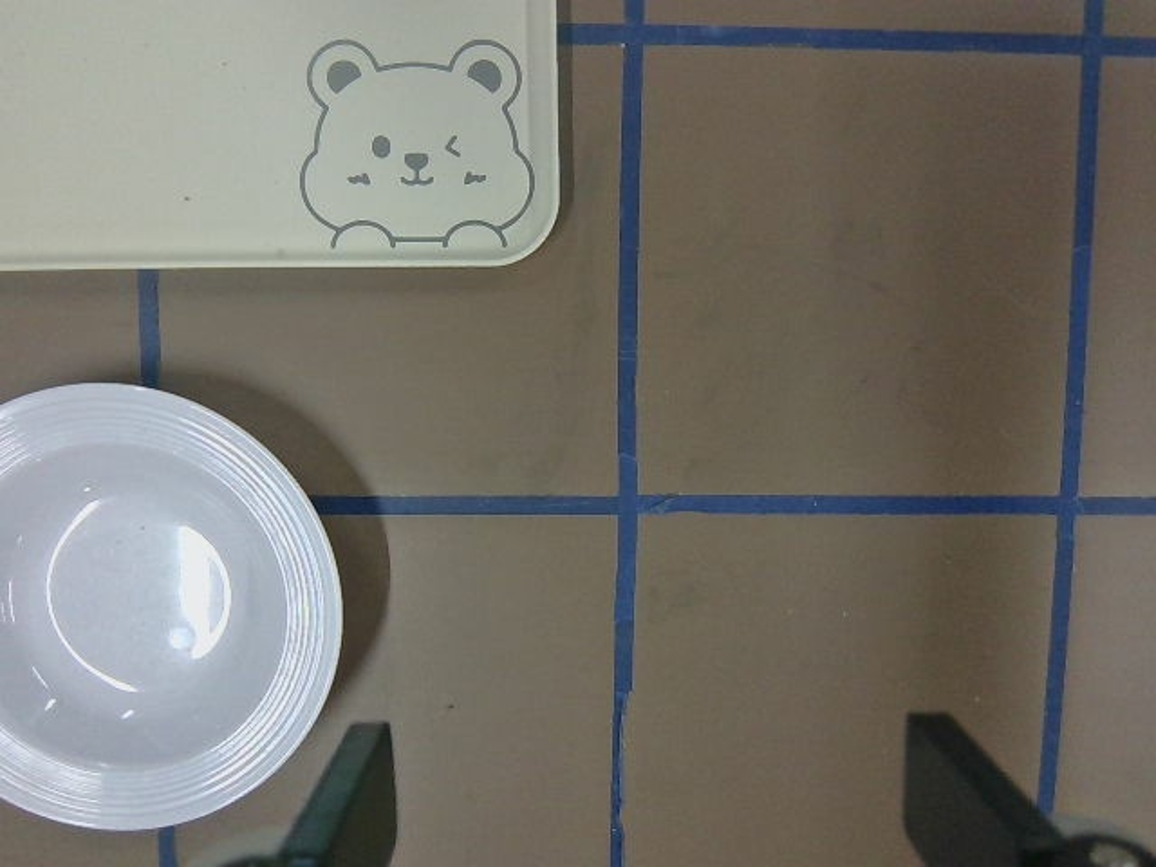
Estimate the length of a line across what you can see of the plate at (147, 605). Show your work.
Real size ≈ 21.8 cm
Edge pixels: (171, 394), (171, 826)
Size in the image = 826 - 394 = 432 px
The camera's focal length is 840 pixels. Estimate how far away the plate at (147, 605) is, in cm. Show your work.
Distance = focal length * real size / size in the image = 840 * 21.8 / 432 = 42.4 cm
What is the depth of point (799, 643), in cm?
45.2
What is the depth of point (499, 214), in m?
0.423
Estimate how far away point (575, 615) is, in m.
0.446
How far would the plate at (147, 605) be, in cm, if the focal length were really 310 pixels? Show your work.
Distance = focal length * real size / size in the image = 310 * 21.8 / 432 = 15.6 cm
